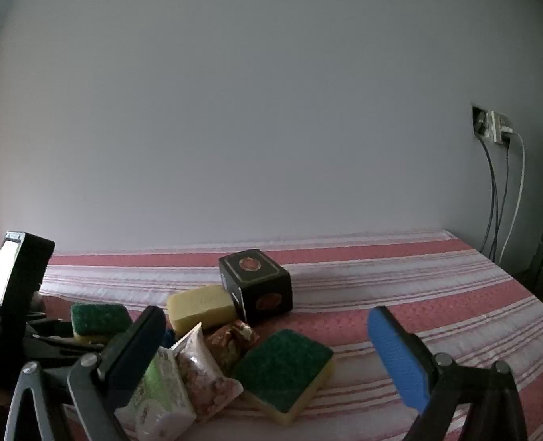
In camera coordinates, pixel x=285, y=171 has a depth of 42.7cm.
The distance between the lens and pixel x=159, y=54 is 34.0cm.
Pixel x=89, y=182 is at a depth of 41.0cm.
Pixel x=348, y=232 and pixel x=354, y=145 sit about 16.7cm from each other.
